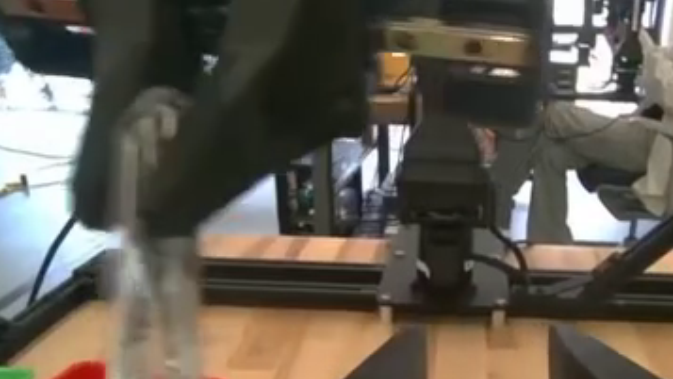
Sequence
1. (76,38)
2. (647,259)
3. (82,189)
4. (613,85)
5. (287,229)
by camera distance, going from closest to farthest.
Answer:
(82,189) < (76,38) < (647,259) < (613,85) < (287,229)

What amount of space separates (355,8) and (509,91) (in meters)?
0.054

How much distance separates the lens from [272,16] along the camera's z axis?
16.4cm

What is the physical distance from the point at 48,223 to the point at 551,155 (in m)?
2.683

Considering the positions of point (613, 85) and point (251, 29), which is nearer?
point (251, 29)

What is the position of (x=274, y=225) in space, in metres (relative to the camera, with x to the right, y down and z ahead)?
(-0.290, 0.180, 3.062)

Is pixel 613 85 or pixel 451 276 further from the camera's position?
pixel 613 85

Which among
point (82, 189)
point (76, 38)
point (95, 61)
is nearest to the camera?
point (82, 189)

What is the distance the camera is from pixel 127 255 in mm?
143

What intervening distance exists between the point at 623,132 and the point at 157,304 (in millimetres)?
2020

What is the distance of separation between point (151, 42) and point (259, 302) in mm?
474

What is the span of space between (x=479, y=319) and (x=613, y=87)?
1.625 m

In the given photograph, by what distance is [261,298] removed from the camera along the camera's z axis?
62.1 centimetres

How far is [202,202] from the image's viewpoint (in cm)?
15.2

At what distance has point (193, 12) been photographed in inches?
7.53

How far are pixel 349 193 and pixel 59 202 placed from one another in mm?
2092

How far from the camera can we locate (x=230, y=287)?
631 mm

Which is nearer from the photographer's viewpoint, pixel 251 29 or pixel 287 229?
pixel 251 29

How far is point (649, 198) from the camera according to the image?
191.7 cm

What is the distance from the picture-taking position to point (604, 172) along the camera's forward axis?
80.21 inches

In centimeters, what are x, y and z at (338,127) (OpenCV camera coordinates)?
(0.1, -1.8, 18.6)

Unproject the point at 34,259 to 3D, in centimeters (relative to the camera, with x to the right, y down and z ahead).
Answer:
(-136.4, 33.2, 304.2)

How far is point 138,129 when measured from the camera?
157 mm
